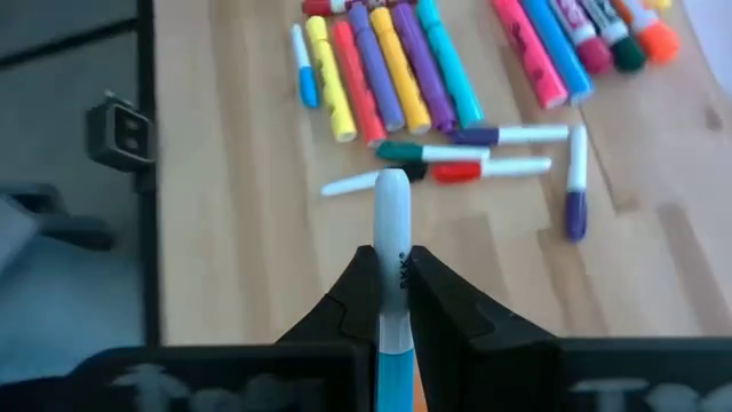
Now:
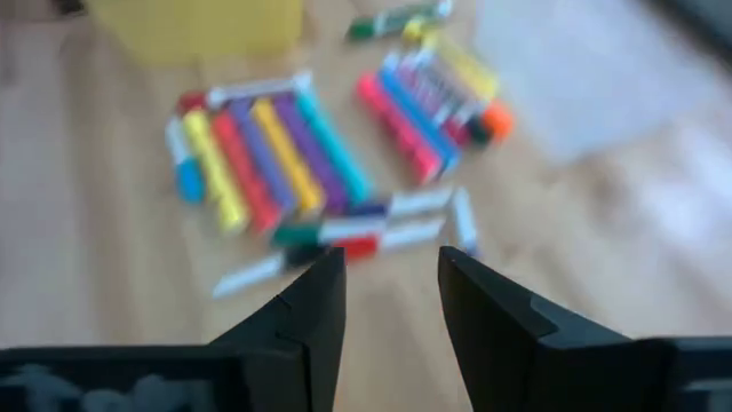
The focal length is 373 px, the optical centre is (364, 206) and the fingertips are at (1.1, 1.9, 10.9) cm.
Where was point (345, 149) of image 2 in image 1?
[463, 66]
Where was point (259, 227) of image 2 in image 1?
[365, 140]
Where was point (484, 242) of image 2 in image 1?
[595, 190]
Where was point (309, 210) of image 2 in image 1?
[416, 127]
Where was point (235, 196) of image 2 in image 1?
[345, 107]
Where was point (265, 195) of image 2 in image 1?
[374, 110]
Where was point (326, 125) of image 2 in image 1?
[445, 36]
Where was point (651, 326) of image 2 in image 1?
out of view
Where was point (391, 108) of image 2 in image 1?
[521, 21]
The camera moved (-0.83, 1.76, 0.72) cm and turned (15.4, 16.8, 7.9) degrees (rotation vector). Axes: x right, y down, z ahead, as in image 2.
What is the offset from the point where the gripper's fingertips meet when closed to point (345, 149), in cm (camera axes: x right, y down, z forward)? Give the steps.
In image 1: (463, 66)
Lens distortion: small
Corrected for the turn = (463, 66) rotated by (-15.4, -16.8, -7.9) degrees = (337, 171)
Shift in y = 171 - 149 = 22 px
Pixels from centre = 171 - 206 = -35 px
Depth = (focal length × move down - pixels from centre × move ahead) / shift = (373 × 1.76 - (-35) × 0.72) / 22 = (656.48 - (-25.2)) / 22 = 681.68 / 22 = 31.0 cm
Right of the camera = (x - centre x) × depth / focal length = (345 - 364) × 31.0 / 373 = -1.6 cm
Down from the camera = (y - centre y) × depth / focal length = (149 - 206) × 31.0 / 373 = -4.7 cm
From the fingertips = (right, down, depth) - fingertips = (-1.6, -4.7, 31.0) - (1.1, 1.9, 10.9) = (-2.7, -6.6, 20.1) cm
Between the fingers? no
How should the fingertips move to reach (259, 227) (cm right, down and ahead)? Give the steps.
In image 1: (365, 140)
Lens distortion: small
Corrected for the turn = (365, 140) rotated by (-15.4, -16.8, -7.9) degrees = (250, 249)
Shift in y = 249 - 227 = 22 px
Pixels from centre = 249 - 206 = 43 px
Depth = (focal length × move down - pixels from centre × move ahead) / shift = (373 × 1.76 - 43 × 0.72) / 22 = (656.48 - 30.96) / 22 = 625.52 / 22 = 28.4 cm
Right of the camera = (x - centre x) × depth / focal length = (259 - 364) × 28.4 / 373 = -8.0 cm
Down from the camera = (y - centre y) × depth / focal length = (227 - 206) × 28.4 / 373 = 1.6 cm
From the fingertips = (right, down, depth) - fingertips = (-8.0, 1.6, 28.4) - (1.1, 1.9, 10.9) = (-9.1, -0.3, 17.5) cm
Between the fingers? no
